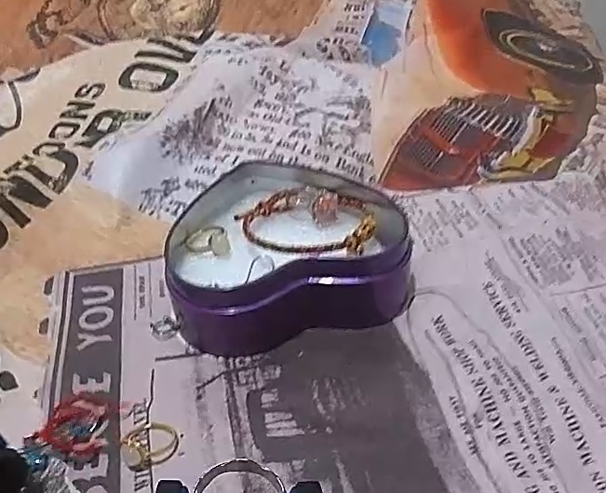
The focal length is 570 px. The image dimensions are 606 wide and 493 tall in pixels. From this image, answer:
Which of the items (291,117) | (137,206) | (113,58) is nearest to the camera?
(137,206)

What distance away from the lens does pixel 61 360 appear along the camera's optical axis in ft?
0.71

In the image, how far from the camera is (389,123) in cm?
34.5

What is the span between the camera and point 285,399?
19.6 cm

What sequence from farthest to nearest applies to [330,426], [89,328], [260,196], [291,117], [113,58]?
[113,58], [291,117], [260,196], [89,328], [330,426]

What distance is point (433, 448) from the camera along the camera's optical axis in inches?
6.99

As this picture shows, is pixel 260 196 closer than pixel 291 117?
Yes

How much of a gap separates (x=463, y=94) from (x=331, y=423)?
401mm

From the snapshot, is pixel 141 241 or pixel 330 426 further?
pixel 141 241

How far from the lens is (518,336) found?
0.725 ft

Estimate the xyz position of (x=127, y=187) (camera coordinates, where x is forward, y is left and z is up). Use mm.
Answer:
(301, 93, 34)

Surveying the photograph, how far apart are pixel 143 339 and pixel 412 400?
0.11 meters

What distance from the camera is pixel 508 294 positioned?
0.791 feet

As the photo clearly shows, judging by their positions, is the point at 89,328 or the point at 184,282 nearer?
the point at 184,282

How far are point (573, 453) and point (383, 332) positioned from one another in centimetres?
9.0

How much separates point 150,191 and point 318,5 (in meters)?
0.51

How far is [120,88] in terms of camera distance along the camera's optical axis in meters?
0.37

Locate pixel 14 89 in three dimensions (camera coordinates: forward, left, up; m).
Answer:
(0.375, 0.204, 0.124)

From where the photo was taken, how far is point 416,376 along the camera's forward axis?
204mm

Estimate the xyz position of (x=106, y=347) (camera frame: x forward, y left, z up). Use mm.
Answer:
(224, 80, -40)

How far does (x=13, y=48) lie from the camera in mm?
550

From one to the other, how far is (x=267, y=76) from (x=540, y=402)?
0.26m

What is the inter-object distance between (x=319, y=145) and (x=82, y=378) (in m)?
0.19
